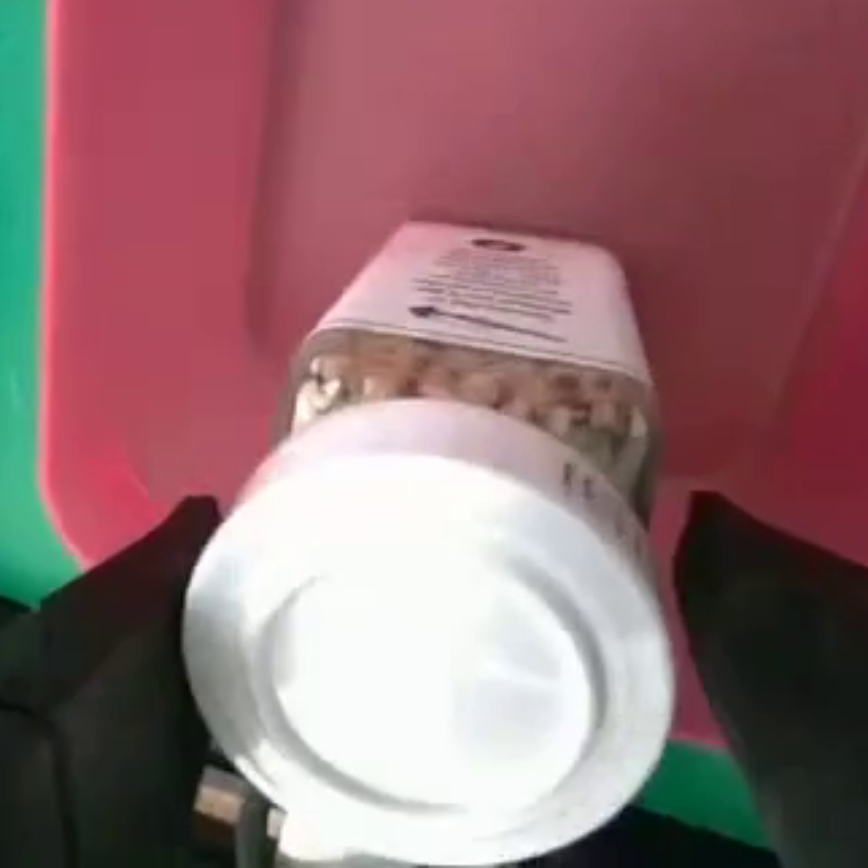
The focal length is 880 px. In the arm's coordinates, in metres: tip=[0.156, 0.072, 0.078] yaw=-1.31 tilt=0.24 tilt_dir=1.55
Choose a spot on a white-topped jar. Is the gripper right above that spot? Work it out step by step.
White-topped jar: at (443, 613)
Spot straight below the gripper: (452, 544)
Offset right in the picture ≈ 0.004 m
Offset up in the picture ≈ 0.009 m (as if seen from straight overhead; perspective puts the point's pixel below the landing spot)
Picture right, in the arm's axes = (cos(yaw), sin(yaw)) = (cos(-1.31), sin(-1.31)) = (0.258, -0.966)
Picture up, in the arm's axes = (-sin(yaw), cos(yaw)) = (0.966, 0.258)
Move = offset right * picture right + offset up * picture up = 0.004 * (0.258, -0.966) + 0.009 * (0.966, 0.258) = (0.010, -0.002) m
Goal = tip + move = (0.156, 0.072) + (0.010, -0.002) = (0.166, 0.070) m
Distance to move = sqrt(0.010^2 + (-0.002)^2) = 0.010 m
Lined up (within 0.02 m)? 0.010 < 0.02, so yes
